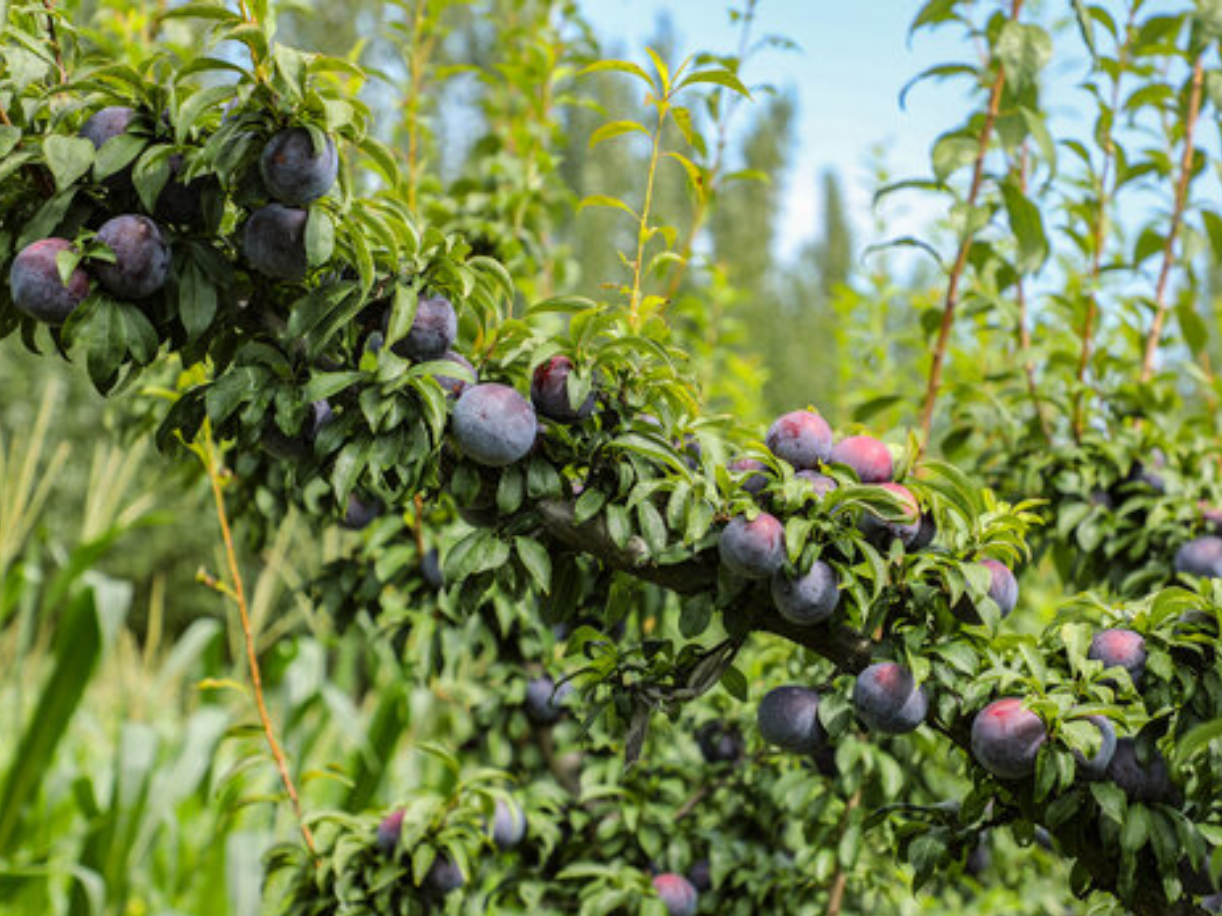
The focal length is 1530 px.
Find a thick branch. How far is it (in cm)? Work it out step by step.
Position in the image: (698, 584)
Opposite edges: (537, 513), (869, 661)
Size in the image = sqrt((869 - 537)**2 + (661 - 513)**2) = 363 px
True size ~ 19.6 cm
Depth = focal length * true size / size in the image = 1530 * 19.6 / 363 = 82.6 cm
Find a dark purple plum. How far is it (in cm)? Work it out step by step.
Position in the image: (494, 423)
Opposite edges: (457, 397), (529, 450)
Size in the image = sqrt((529 - 457)**2 + (450 - 397)**2) = 89 px
True size ~ 4.5 cm
Depth = focal length * true size / size in the image = 1530 * 4.5 / 89 = 77.4 cm
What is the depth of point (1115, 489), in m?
1.18
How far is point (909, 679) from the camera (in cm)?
79.2
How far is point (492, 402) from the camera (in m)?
0.79
